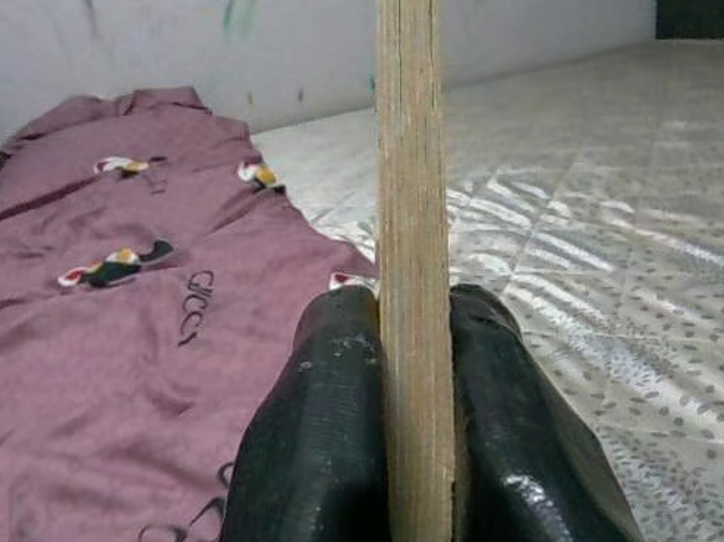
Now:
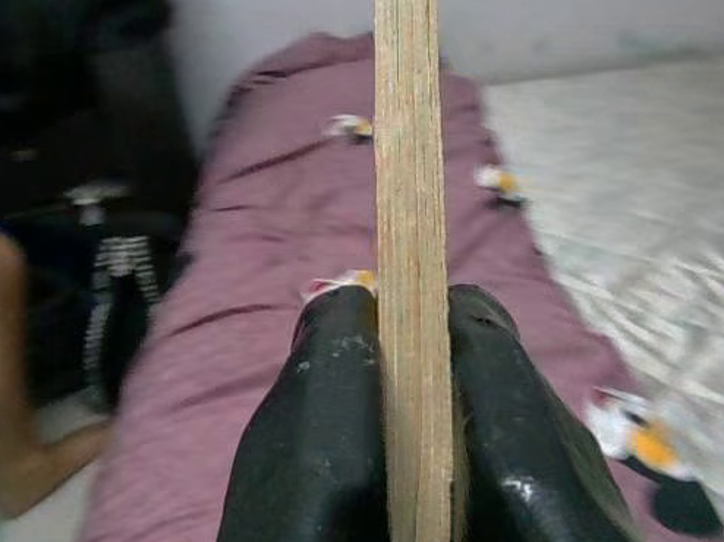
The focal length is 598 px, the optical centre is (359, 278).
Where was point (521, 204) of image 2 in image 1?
[282, 189]
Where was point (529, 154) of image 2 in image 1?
[293, 164]
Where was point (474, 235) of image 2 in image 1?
[235, 212]
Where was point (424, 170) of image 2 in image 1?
moved
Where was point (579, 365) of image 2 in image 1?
[324, 265]
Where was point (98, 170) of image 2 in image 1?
out of view
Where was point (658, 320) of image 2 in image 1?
hidden
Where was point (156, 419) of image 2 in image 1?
out of view
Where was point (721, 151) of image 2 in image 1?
[451, 137]
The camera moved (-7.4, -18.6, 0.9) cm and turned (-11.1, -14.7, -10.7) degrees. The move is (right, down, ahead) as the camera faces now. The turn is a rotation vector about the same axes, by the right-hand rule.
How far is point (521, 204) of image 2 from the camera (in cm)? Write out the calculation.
In image 1: (282, 189)
Lens distortion: small
Corrected for the turn = (282, 189) rotated by (11.1, 14.7, 10.7) degrees = (466, 66)
Parallax in y = 66 − 204 = -138 px
Pixels from centre = 66 − 278 = -212 px
Depth = (focal length × move down − pixels from centre × move ahead) ÷ parallax = (598 × (-18.6) − (-212) × 0.9) ÷ (-138) = (-11122.8 − (-190.8)) ÷ (-138) = -10932 ÷ (-138) = 79.2 cm
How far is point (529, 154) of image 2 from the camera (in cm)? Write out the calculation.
In image 1: (293, 164)
Lens distortion: small
Corrected for the turn = (293, 164) rotated by (11.1, 14.7, 10.7) degrees = (483, 40)
Parallax in y = 40 − 154 = -114 px
Pixels from centre = 40 − 278 = -238 px
Depth = (focal length × move down − pixels from centre × move ahead) ÷ parallax = (598 × (-18.6) − (-238) × 0.9) ÷ (-114) = (-11122.8 − (-214.2)) ÷ (-114) = -10908.6 ÷ (-114) = 95.7 cm
